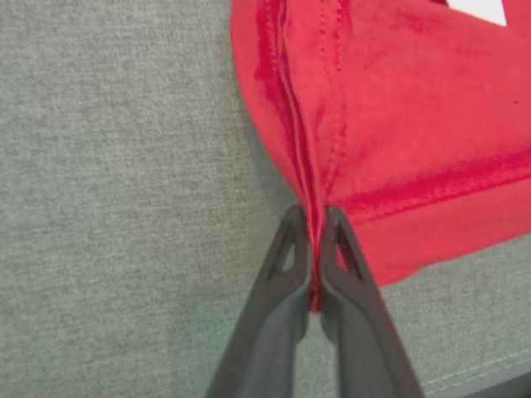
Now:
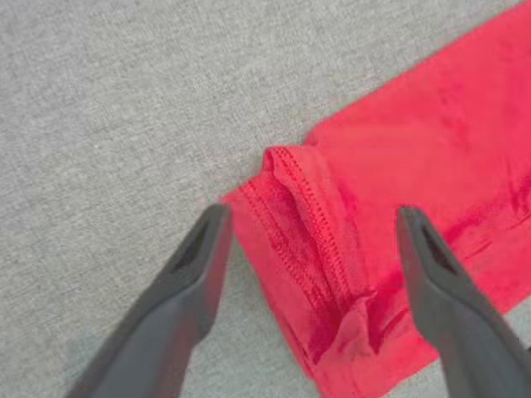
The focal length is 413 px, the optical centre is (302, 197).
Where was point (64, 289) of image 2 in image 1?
out of view
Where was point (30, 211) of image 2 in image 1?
out of view
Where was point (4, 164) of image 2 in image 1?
out of view
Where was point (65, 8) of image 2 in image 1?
out of view
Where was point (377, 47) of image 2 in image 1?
out of view
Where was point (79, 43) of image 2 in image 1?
out of view
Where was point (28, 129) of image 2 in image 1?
out of view
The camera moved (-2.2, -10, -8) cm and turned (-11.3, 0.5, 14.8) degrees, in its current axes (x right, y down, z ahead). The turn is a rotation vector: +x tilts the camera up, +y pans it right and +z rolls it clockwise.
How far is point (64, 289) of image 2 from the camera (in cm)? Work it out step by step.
In image 1: out of view, so can't triangulate
Estimated depth ≈ 17.6 cm
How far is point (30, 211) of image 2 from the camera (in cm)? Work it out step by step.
In image 1: out of view, so can't triangulate
Estimated depth ≈ 17.2 cm
